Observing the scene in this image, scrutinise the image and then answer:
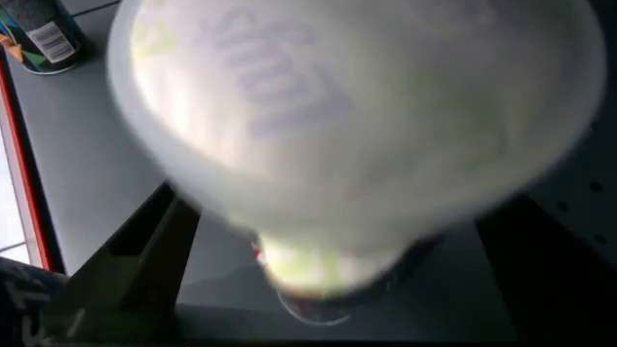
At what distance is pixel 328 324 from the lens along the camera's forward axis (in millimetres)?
211

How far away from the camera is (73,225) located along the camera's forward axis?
0.24 metres

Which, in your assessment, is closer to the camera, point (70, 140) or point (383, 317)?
point (383, 317)

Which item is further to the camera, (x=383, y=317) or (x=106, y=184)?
(x=106, y=184)

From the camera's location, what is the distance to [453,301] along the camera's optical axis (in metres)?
0.22

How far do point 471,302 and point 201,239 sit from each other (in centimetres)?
19.7

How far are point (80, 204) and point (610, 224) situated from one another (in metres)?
0.35

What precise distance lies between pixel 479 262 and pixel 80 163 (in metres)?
0.33

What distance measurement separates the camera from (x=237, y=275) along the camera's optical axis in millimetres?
225

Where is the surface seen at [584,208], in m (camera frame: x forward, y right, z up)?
(0.180, 0.155, -0.019)

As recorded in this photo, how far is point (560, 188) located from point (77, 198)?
0.34m

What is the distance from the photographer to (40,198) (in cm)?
25.4

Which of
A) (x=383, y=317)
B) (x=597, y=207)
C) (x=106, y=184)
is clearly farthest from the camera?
(x=106, y=184)

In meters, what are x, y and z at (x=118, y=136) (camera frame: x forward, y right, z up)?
(0.283, -0.170, 0.033)

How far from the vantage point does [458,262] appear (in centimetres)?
23.2

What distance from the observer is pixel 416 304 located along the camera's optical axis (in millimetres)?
217

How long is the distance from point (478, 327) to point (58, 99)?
0.40 m

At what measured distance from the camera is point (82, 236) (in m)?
0.24

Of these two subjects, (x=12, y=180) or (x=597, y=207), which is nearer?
(x=597, y=207)

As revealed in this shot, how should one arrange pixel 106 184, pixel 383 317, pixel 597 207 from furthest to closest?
pixel 106 184 → pixel 383 317 → pixel 597 207

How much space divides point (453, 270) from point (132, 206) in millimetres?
248

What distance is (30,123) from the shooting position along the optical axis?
288 mm

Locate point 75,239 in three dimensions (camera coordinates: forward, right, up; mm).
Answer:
(235, -174, -49)
